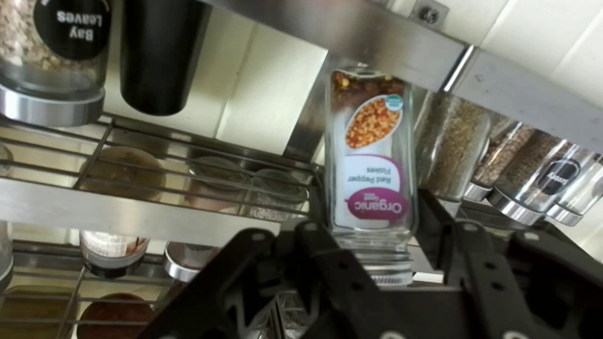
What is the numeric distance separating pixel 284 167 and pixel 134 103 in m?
0.117

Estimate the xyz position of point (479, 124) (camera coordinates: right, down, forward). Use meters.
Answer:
(0.098, -0.026, 0.193)

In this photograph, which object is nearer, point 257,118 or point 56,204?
point 56,204

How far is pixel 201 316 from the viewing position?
8.3 cm

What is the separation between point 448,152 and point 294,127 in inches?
4.46

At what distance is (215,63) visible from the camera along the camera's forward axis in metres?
0.225

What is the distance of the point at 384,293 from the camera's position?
93mm

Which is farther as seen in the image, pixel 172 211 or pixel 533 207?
pixel 533 207

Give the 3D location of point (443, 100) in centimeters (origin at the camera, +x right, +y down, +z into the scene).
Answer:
(7.8, -3.9, 19.4)

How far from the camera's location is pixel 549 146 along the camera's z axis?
0.849ft

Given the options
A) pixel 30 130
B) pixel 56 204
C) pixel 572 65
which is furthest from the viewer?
pixel 572 65

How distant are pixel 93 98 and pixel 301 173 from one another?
152 mm

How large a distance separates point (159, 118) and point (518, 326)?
22.8 centimetres

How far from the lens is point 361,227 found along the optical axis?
150mm

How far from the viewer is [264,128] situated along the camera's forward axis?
258 millimetres

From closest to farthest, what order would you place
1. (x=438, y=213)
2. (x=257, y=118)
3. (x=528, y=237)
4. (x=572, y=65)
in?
(x=528, y=237)
(x=438, y=213)
(x=257, y=118)
(x=572, y=65)

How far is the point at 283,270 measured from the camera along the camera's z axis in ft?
0.386

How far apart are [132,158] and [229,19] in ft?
0.338

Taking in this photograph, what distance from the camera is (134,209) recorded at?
0.563 ft

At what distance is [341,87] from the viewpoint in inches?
6.22

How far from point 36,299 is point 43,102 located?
185 mm

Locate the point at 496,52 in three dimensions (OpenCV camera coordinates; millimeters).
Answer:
(146, -90, 263)

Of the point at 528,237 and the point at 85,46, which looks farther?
the point at 85,46
